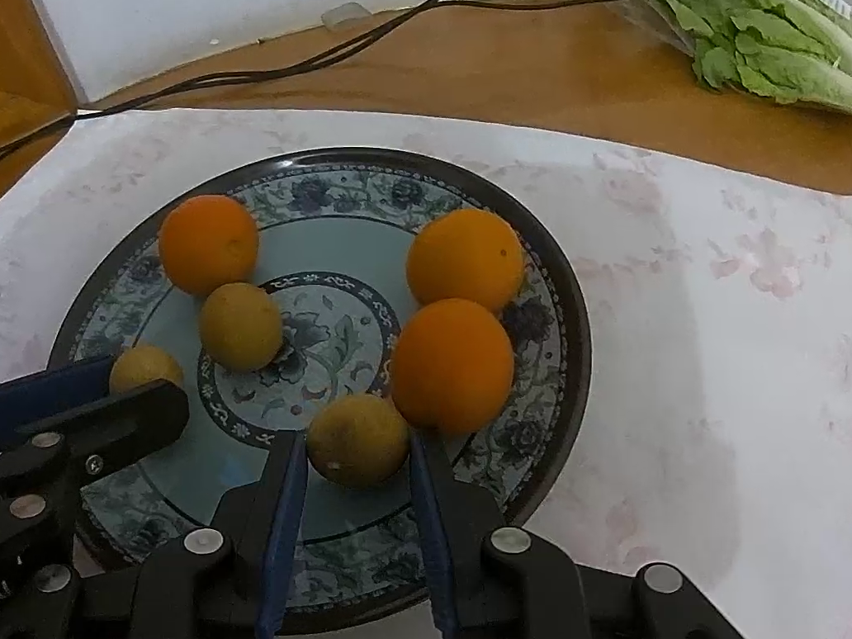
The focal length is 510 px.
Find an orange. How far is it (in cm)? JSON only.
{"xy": [453, 365], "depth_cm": 11.9}
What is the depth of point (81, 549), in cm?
13.2
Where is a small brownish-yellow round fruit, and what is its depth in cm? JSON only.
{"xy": [238, 316], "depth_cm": 14.7}
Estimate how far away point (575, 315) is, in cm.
13.6
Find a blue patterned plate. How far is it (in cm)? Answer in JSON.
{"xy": [339, 215], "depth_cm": 19.7}
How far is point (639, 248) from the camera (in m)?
0.172
